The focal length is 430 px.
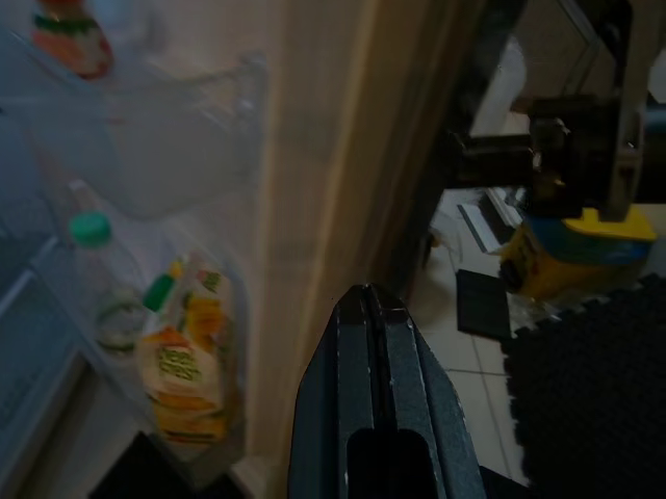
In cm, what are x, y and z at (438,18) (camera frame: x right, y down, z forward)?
(4.2, -9.6, 17.7)

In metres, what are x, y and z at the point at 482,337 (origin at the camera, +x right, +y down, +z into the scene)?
(0.344, 0.216, 1.007)

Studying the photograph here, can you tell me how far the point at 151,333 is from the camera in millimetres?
356

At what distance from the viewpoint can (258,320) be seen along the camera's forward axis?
1.109 feet

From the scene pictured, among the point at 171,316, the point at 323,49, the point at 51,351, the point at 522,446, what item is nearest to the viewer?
the point at 323,49

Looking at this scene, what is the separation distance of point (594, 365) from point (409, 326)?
0.92 meters

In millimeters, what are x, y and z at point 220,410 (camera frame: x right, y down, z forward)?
(-114, 158, 405)

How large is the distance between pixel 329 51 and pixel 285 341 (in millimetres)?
225

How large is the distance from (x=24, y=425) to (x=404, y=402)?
76.5 cm

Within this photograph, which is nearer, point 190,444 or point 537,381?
point 190,444

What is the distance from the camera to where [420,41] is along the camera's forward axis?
18.2 cm

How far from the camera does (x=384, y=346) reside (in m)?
0.08

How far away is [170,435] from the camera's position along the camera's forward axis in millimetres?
444

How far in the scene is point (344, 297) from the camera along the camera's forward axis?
0.10 m

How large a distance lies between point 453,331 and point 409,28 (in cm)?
91.1

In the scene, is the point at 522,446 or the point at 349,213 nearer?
the point at 349,213

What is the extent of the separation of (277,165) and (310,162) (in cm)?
2.3

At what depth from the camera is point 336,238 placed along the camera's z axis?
0.26 meters

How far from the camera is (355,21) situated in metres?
0.17

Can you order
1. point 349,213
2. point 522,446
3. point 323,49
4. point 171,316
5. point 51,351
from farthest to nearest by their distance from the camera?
point 522,446 → point 51,351 → point 171,316 → point 349,213 → point 323,49

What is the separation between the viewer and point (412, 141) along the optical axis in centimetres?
21.5

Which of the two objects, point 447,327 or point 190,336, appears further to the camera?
point 447,327

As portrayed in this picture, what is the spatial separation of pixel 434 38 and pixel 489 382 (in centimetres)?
89.6
